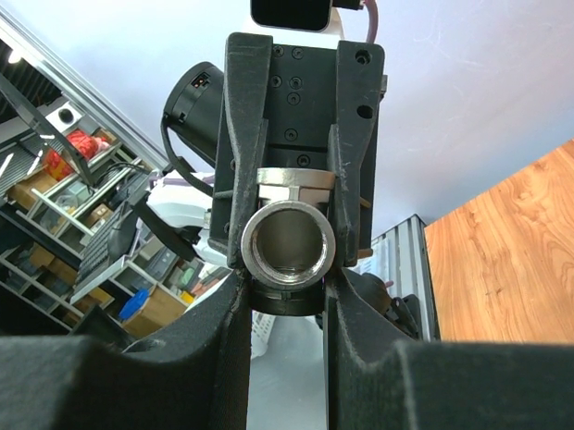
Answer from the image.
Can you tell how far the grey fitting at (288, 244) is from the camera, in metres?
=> The grey fitting at (288, 244) sits about 0.124 metres away.
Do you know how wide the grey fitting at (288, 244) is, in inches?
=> Around 1.0 inches across.
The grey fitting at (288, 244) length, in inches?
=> Around 1.6 inches, longest side.
